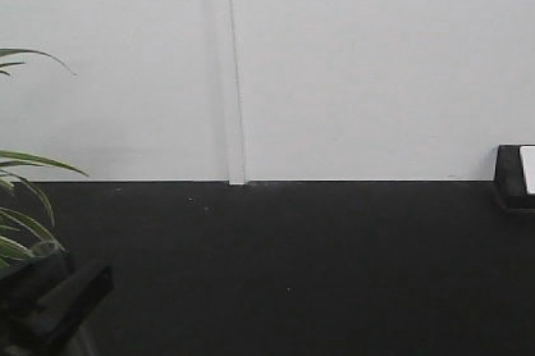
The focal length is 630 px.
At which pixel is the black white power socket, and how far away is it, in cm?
(525, 176), 98.9 cm
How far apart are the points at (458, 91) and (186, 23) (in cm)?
43.6
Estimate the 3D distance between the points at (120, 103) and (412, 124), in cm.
47.4
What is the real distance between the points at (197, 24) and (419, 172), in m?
0.43
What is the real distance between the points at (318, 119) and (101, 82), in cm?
35.1
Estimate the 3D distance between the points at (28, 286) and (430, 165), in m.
0.76
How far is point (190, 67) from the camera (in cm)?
98.4
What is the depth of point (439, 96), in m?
1.00
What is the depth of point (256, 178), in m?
1.07
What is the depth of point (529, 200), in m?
0.98
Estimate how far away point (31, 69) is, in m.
0.99
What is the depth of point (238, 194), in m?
1.03
